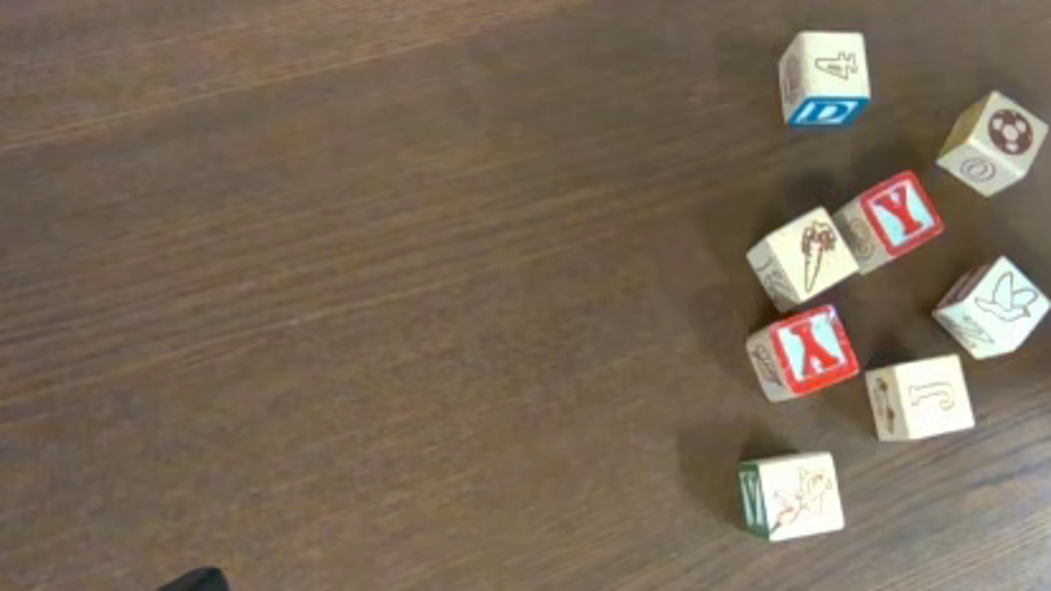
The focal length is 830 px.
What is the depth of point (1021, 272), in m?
0.389
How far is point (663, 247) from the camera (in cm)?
36.1
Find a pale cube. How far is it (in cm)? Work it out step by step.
Position in the image: (998, 135)
Edges: (967, 184), (1019, 106)
Apparent size = sqrt((1019 - 967)**2 + (184 - 106)**2) = 94 px
True size ~ 4.0 cm
Distance from the camera = focal length * true size / apparent size = 830 * 4.0 / 94 = 35.3 cm
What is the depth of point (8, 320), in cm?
31.1
